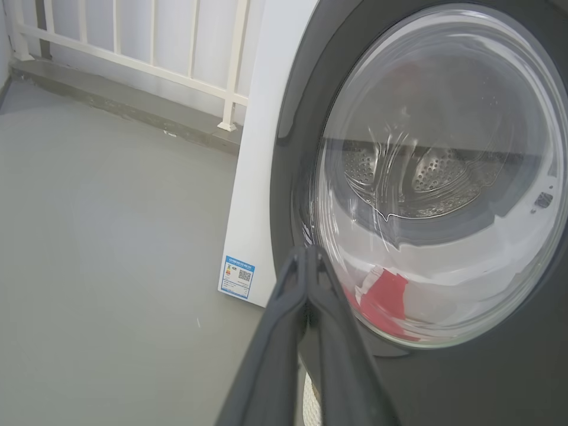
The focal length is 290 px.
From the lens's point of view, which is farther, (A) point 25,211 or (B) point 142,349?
(A) point 25,211

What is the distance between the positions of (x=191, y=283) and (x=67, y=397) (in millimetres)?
321

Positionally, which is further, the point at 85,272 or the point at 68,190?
the point at 68,190

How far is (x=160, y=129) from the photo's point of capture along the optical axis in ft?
4.834

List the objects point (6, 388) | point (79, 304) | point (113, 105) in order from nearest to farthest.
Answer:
point (6, 388) → point (79, 304) → point (113, 105)

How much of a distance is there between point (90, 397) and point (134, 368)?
0.078 m

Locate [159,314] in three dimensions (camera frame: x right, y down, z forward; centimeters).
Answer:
(-27.6, 22.8, 65.3)

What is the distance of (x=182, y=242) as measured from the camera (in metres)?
0.864

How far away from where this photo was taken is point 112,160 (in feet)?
3.769

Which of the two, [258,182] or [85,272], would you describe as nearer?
[258,182]

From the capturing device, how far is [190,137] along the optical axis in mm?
1427

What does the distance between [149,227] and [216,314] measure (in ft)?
1.213

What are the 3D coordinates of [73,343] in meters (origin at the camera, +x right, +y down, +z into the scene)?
(-0.405, 0.251, 0.562)

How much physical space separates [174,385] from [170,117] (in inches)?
48.24

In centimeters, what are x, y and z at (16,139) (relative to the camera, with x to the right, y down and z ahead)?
(-98.9, -27.1, 111.9)

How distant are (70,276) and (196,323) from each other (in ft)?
1.034

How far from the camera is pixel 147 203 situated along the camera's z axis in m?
0.979

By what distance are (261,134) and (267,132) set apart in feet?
0.038

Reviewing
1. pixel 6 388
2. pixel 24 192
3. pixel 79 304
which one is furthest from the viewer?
pixel 24 192

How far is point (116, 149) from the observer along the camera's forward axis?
4.044 feet

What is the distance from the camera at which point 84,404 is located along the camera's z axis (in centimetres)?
48.0

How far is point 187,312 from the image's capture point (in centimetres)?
67.2

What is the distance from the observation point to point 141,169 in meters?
1.140
